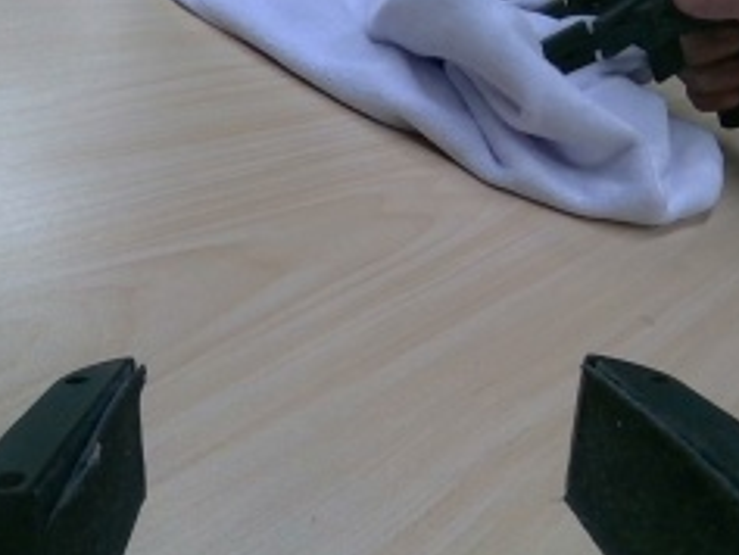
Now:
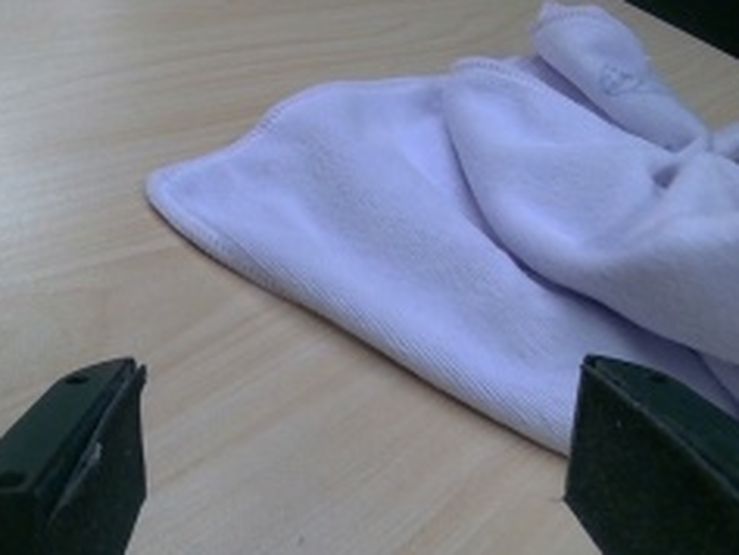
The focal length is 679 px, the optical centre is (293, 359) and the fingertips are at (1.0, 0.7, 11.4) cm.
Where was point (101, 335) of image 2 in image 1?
[127, 327]
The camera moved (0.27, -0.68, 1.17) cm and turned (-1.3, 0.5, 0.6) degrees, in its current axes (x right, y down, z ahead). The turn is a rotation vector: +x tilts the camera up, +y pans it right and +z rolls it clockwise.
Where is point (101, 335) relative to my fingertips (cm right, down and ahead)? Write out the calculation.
In image 1: (127, 327)
Lens distortion: small
Without the rotation = (127, 327) rotated by (1.3, -0.5, -0.6) degrees = (120, 313)
Parallax in y = 313 - 335 = -22 px
Pixels from centre = 313 - 359 = -46 px
Depth = (focal length × move down - pixels from centre × move ahead) / parallax = (679 × (-0.68) - (-46) × 1.17) / (-22) = (-461.72 - (-53.82)) / (-22) = -407.9 / (-22) = 18.5 cm
Right of the camera = (x - centre x) × depth / focal length = (101 - 293) × 18.5 / 679 = -5.2 cm
Down from the camera = (y - centre y) × depth / focal length = (335 - 359) × 18.5 / 679 = -0.7 cm
Offset = (right, down, depth) - fingertips = (-5.2, -0.7, 18.5) - (1.0, 0.7, 11.4) = (-6.2, -1.4, 7.1) cm
Would the fingertips close on that exact spot? no
